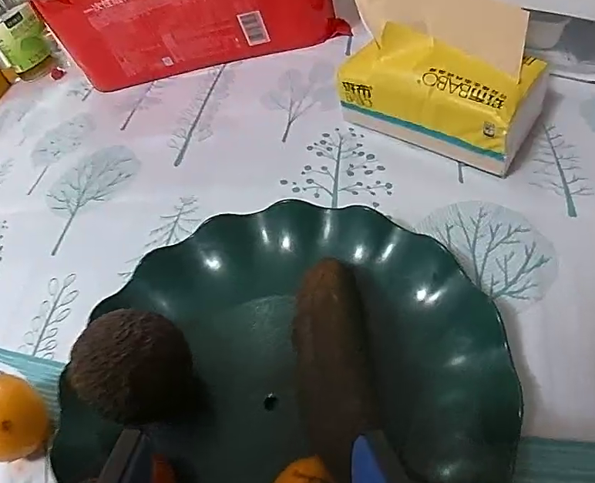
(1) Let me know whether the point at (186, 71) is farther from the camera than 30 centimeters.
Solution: Yes.
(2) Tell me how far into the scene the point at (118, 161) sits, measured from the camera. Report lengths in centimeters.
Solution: 40.1
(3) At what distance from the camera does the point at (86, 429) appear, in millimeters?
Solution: 222
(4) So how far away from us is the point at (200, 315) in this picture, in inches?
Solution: 10.6
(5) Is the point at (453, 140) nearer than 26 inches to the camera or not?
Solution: Yes.
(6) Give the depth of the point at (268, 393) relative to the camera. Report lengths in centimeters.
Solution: 22.9
